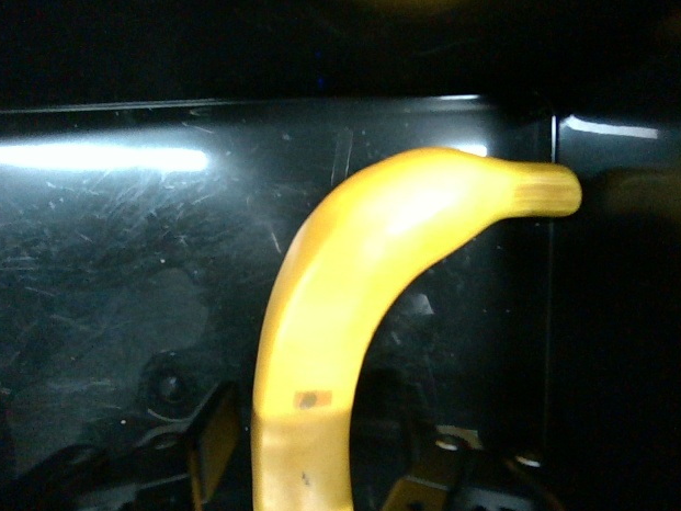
The picture puts the glossy box floor located at (122, 265) at a depth of 163 millimeters.
The picture puts the banana located at (352, 276) at a depth of 123 millimeters.
The picture puts pixel (32, 477) at a depth of 100 millimeters.
The picture puts pixel (393, 320) at a depth of 164 millimeters.
The picture puts pixel (191, 243) at a depth of 162 millimeters.
The picture puts pixel (247, 343) at a depth of 166 millimeters.
